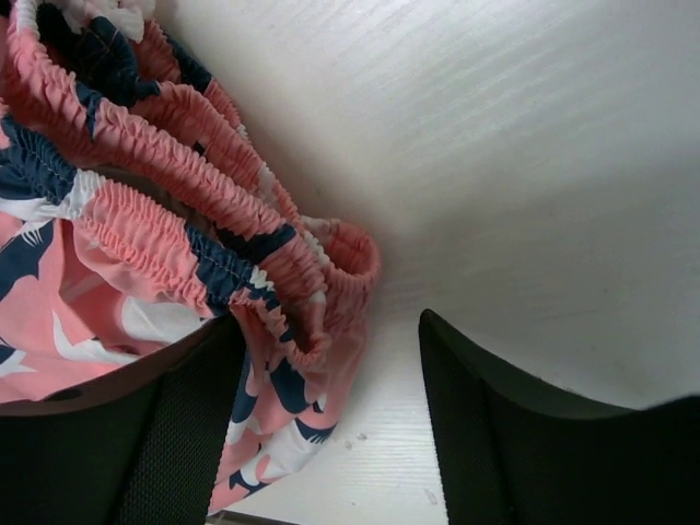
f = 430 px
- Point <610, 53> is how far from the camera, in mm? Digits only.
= 92
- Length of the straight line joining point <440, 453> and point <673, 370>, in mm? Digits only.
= 77
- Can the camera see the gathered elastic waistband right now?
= Yes.
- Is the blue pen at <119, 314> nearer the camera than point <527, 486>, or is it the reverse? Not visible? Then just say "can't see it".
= can't see it
